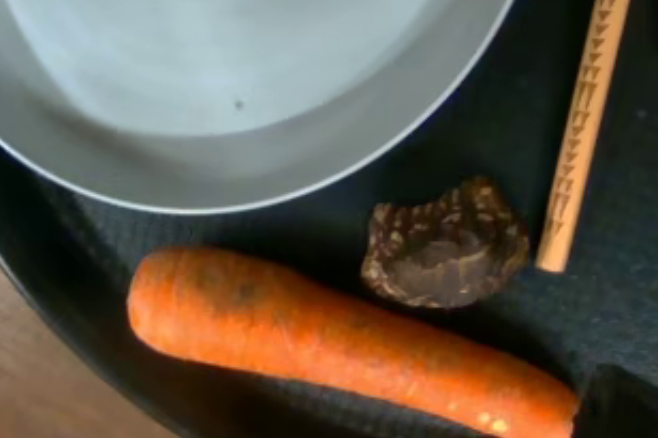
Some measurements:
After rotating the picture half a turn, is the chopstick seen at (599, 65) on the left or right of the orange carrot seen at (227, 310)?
left
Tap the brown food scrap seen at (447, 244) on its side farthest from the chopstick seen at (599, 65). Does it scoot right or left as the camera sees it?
right
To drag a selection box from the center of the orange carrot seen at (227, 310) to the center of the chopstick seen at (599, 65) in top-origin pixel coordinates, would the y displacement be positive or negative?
negative
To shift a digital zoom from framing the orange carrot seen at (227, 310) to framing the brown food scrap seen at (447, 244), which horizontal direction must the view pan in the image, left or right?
right
